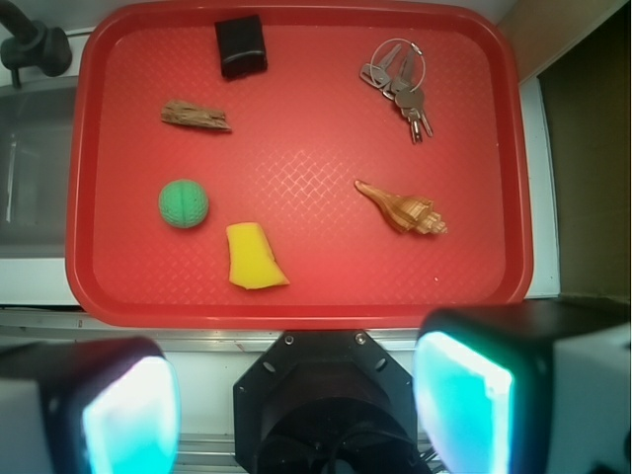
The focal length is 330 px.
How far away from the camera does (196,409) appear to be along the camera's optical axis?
0.911ft

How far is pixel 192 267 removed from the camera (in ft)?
0.934

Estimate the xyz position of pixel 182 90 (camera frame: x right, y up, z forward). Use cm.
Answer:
(-10.9, 14.0, 29.4)

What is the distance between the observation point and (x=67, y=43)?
0.292m

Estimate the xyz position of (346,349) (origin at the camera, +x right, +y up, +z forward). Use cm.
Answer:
(3.8, -8.9, 26.9)

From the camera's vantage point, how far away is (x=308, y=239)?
0.943ft

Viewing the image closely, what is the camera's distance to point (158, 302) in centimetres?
28.3

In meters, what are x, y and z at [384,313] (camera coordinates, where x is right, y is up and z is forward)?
(0.072, -0.061, 0.275)

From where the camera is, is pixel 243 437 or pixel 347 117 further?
pixel 347 117

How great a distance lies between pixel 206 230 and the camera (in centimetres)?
28.6

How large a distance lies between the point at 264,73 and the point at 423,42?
0.158 m

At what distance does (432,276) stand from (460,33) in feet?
0.802

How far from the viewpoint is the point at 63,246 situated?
0.938ft

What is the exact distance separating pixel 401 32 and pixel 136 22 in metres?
0.255

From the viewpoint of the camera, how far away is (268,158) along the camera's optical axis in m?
0.291

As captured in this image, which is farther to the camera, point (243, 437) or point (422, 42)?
point (422, 42)

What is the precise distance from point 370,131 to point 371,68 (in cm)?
6.0

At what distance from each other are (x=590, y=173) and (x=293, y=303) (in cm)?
29.1

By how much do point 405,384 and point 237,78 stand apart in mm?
307

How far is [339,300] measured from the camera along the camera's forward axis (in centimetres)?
28.6
